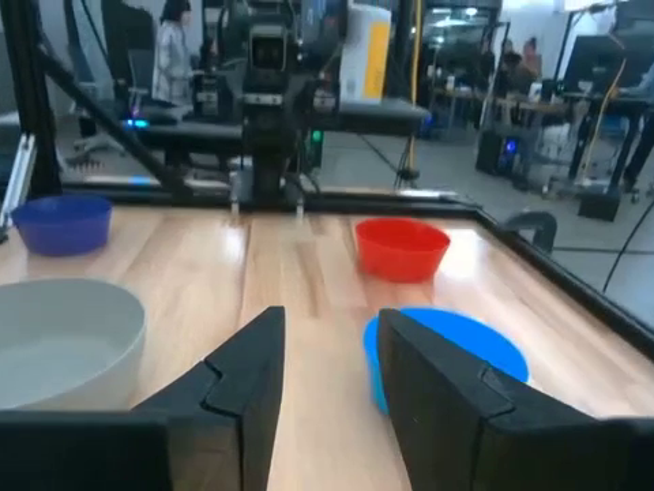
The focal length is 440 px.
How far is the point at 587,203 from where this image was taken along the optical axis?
386.3 centimetres

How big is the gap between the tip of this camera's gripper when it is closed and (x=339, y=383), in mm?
267

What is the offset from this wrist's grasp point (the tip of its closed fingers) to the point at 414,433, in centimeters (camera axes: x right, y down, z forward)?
(1.3, 1.6, -2.6)

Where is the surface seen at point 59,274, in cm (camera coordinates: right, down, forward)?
(-30.3, 3.3, 47.9)

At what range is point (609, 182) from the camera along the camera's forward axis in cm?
413.9

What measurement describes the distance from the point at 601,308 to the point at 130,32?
3.984 metres

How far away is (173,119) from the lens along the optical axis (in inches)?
45.76

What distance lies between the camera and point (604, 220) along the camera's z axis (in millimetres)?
3864

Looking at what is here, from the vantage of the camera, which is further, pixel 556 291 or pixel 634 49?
pixel 634 49

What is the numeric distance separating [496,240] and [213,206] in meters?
0.459

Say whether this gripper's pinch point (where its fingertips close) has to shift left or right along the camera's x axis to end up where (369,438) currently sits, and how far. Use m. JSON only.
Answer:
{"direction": "right", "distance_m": 0.026}

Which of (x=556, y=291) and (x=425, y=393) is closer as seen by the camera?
(x=425, y=393)

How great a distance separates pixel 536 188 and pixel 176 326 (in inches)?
179.67

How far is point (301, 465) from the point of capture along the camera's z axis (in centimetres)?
28.3

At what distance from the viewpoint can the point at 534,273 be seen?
0.602 m

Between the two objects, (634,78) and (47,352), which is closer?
(47,352)

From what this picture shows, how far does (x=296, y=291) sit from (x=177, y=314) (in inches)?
5.21

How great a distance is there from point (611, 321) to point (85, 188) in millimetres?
776

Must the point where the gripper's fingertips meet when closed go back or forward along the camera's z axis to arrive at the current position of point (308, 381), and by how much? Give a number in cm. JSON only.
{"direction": "forward", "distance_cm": 25.0}

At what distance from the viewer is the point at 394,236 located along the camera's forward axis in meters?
0.611

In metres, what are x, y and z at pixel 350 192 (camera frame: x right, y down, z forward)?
(0.042, -0.097, 0.829)

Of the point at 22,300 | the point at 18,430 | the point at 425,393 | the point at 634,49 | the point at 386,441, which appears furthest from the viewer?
the point at 634,49

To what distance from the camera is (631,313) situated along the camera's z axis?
48.9cm

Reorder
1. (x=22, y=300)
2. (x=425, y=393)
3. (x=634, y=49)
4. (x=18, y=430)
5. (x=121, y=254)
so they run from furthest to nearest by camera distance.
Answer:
(x=634, y=49)
(x=121, y=254)
(x=22, y=300)
(x=425, y=393)
(x=18, y=430)

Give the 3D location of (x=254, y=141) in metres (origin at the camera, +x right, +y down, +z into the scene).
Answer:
(-0.116, -0.164, 0.694)

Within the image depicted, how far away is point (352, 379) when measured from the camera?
0.367 m

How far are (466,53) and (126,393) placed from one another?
5100mm
